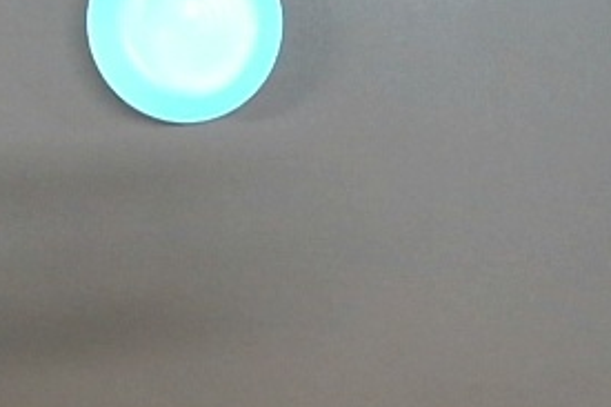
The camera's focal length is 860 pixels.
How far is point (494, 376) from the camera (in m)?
0.627
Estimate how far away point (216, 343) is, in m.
0.622
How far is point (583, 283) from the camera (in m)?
0.609
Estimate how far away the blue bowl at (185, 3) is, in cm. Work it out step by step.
True span ~ 12.4 cm
Edges: (87, 23), (281, 23)
Span in the image = 281 - 87 = 194 px
Distance from the camera = focal length * true span / span in the image = 860 * 12.4 / 194 = 55.0 cm
